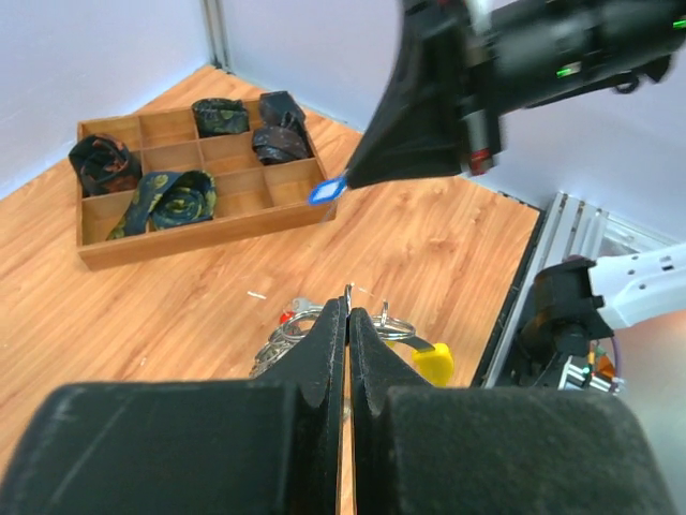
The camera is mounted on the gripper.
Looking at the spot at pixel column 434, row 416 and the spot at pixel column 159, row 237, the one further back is the spot at pixel column 159, row 237.
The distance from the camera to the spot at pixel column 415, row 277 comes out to sixty centimetres.
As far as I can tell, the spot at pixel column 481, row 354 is fifty-four centimetres from the camera.
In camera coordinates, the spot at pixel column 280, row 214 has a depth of fifty-nine centimetres.
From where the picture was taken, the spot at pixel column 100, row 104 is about seventy centimetres away.
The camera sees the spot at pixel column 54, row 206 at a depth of sixty-one centimetres.
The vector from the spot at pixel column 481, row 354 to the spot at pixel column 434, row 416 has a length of fifty-five centimetres.
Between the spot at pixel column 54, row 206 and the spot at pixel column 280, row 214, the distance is thirty-four centimetres.
